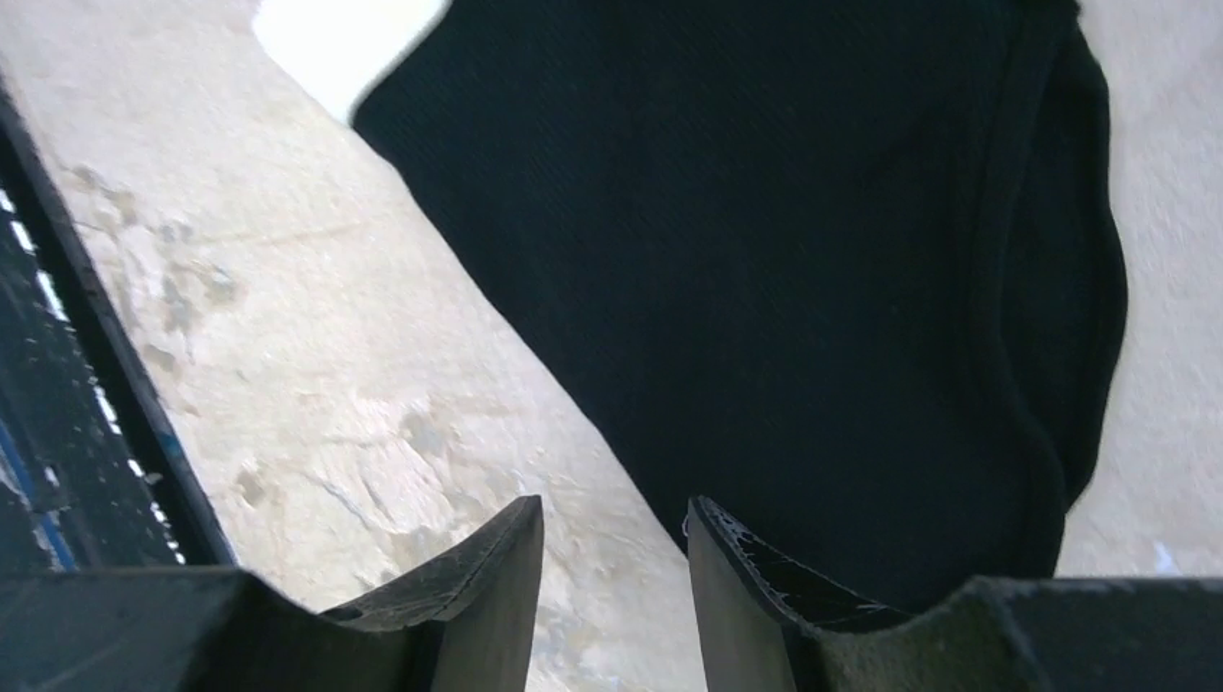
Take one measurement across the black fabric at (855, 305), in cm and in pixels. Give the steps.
Physical size ~ 15.1 cm
Opposite edges: (495, 305), (1124, 305)
Apparent size = 1124 - 495 = 629 px
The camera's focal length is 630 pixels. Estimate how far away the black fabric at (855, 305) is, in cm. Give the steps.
Depth = focal length * physical size / apparent size = 630 * 15.1 / 629 = 15.1 cm
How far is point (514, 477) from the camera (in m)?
0.194
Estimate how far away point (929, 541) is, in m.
0.160
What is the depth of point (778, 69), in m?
0.141
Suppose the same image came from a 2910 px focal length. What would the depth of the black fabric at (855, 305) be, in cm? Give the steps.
Depth = focal length * physical size / apparent size = 2910 * 15.1 / 629 = 69.9 cm
